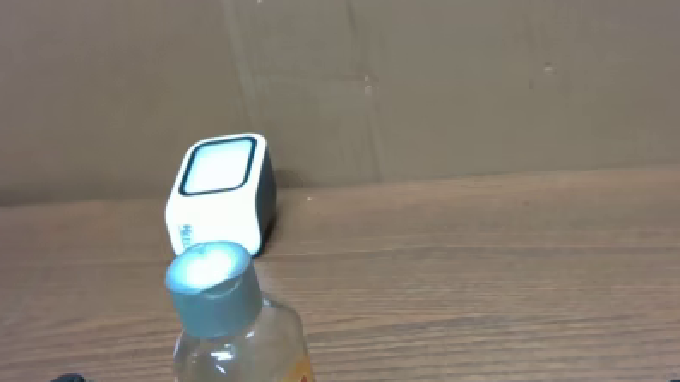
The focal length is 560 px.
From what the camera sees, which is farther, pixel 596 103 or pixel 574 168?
pixel 574 168

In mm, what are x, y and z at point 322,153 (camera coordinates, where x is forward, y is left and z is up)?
(667, 18, 45)

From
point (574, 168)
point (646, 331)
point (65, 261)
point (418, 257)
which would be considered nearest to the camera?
point (646, 331)

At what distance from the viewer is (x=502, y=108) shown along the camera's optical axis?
1.903 ft

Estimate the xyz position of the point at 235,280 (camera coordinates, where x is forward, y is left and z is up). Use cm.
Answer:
(20.7, 3.8, -3.3)

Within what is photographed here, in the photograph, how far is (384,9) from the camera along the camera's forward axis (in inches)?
22.56

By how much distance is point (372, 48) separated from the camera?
59.5cm

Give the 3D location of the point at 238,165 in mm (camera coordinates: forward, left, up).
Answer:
(567, 99, 25)

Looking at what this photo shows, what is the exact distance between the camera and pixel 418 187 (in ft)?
2.041

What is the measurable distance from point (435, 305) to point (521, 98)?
265mm

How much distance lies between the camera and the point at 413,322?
0.407m

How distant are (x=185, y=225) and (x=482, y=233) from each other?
0.921ft

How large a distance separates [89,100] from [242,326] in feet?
2.006

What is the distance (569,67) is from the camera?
543 mm

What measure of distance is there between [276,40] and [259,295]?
45.4cm

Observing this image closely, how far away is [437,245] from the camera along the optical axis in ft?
1.640

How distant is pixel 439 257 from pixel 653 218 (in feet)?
0.637

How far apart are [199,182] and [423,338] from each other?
0.940 ft

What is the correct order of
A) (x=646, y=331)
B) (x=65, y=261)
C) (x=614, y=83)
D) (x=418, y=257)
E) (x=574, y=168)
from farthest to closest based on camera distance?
(x=65, y=261) > (x=574, y=168) > (x=614, y=83) > (x=418, y=257) > (x=646, y=331)

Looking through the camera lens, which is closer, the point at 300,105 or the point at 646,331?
the point at 646,331

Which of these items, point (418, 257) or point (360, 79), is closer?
point (418, 257)

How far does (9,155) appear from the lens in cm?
81.5

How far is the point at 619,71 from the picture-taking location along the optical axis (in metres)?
0.530
